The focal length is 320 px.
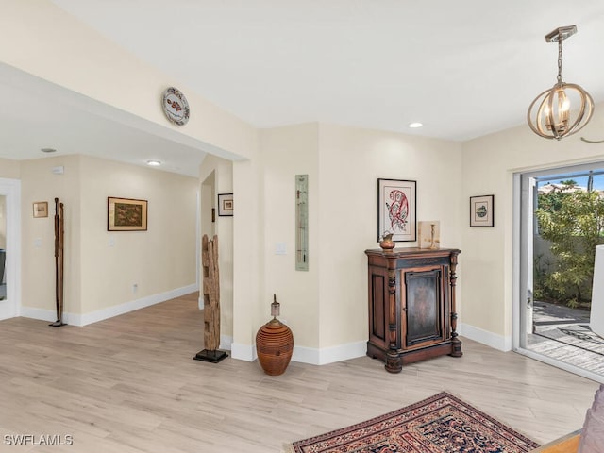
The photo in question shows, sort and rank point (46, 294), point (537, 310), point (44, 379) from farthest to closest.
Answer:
point (46, 294), point (537, 310), point (44, 379)

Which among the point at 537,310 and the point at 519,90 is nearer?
the point at 519,90

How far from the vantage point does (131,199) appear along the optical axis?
17.0 ft

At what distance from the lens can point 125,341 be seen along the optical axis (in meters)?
3.81

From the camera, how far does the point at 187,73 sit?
2139 mm

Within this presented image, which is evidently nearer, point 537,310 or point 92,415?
point 92,415

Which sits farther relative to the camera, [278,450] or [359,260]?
[359,260]

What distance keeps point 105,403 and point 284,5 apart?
300 centimetres

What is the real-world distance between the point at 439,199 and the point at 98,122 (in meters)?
3.74

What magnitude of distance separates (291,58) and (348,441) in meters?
2.46

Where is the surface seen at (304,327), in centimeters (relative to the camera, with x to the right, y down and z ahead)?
(2, 103, 323)

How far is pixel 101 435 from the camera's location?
2111mm

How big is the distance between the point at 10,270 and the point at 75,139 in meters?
2.67

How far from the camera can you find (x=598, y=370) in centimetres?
283

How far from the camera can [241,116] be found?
2.96 meters

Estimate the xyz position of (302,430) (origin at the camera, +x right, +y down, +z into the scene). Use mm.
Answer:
(3, 1391, 2152)

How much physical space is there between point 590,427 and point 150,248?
583cm

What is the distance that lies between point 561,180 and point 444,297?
1.62 metres

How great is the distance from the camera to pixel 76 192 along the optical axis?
4.45 metres

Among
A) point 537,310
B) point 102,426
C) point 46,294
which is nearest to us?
point 102,426

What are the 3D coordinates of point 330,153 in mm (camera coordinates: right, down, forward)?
(291, -739, 3195)

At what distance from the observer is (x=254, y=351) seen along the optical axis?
332 centimetres

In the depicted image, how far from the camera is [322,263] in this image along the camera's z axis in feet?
10.4
